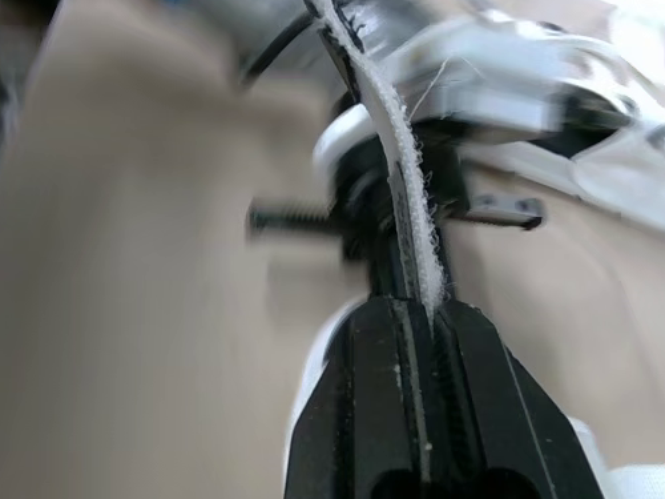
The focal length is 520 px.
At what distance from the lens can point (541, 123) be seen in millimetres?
155

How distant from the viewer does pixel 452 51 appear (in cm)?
14.9

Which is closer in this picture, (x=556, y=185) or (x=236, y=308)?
(x=236, y=308)

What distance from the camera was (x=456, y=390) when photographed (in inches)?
2.51

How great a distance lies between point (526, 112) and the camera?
153 mm

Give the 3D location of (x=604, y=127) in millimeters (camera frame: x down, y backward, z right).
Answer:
(-73, -299, 162)

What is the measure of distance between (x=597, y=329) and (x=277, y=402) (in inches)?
7.80

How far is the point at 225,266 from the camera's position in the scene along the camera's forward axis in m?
0.231

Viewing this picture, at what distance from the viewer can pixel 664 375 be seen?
0.936 ft

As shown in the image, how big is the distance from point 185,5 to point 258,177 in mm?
85

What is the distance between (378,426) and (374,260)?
15.5cm

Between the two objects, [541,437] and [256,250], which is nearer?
[541,437]

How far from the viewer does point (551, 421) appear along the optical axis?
6.3cm

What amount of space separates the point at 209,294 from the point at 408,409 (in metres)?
0.169

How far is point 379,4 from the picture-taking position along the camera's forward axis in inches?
8.65

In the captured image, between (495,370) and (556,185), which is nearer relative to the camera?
(495,370)

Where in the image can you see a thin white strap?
(391, 155)

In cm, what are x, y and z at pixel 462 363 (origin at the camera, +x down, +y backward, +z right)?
(1.5, -6.7, 1.7)
